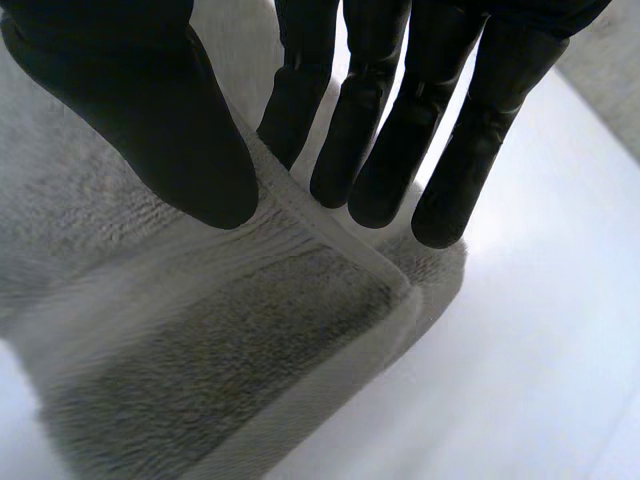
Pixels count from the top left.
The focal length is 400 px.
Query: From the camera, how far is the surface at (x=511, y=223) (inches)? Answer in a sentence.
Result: I'd estimate 16.4 in.
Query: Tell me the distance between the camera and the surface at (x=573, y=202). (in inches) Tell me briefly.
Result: Looks like 18.0 in.
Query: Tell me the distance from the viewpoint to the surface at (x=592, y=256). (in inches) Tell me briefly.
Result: About 16.8 in.
